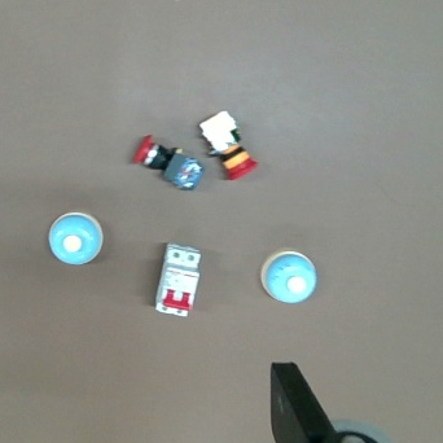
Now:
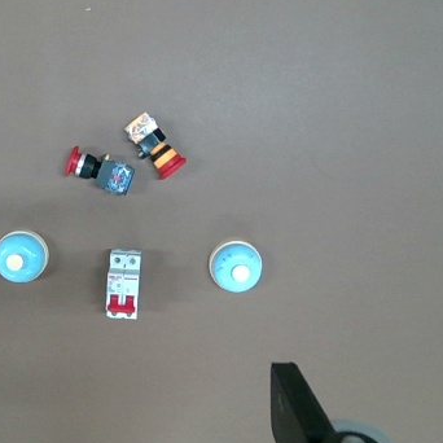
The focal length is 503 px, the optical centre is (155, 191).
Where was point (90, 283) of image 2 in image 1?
[140, 274]
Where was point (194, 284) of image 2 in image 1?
[245, 289]
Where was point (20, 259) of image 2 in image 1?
[78, 241]
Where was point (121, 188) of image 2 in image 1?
[188, 183]
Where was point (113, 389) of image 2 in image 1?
[148, 383]
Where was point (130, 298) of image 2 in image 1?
[186, 295]
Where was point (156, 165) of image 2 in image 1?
[226, 165]
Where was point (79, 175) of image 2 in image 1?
[148, 165]
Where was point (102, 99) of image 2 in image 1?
[181, 91]
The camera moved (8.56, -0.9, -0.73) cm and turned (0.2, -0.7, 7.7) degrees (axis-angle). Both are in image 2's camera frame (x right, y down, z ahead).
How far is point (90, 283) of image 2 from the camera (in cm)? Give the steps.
In image 1: (140, 274)
Lens distortion: small
Corrected for the turn = (140, 274) rotated by (-0.2, 0.7, -7.7) degrees = (158, 277)
Parallax in x = 158 - 90 = 68 px
Pixels from centre = 158 - 155 = 3 px
Depth = (focal length × move right - pixels from centre × move ahead) / parallax = (503 × 8.56 - 3 × (-0.73)) / 68 = (4305.68 - (-2.19)) / 68 = 4307.87 / 68 = 63.4 cm
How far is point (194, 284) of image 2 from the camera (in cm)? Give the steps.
In image 1: (245, 289)
Lens distortion: small
Corrected for the turn = (245, 289) rotated by (-0.2, 0.7, -7.7) degrees = (264, 278)
Parallax in x = 264 - 194 = 70 px
Pixels from centre = 264 - 155 = 109 px
Depth = (focal length × move right - pixels from centre × move ahead) / parallax = (503 × 8.56 - 109 × (-0.73)) / 70 = (4305.68 - (-79.57)) / 70 = 4385.25 / 70 = 62.6 cm
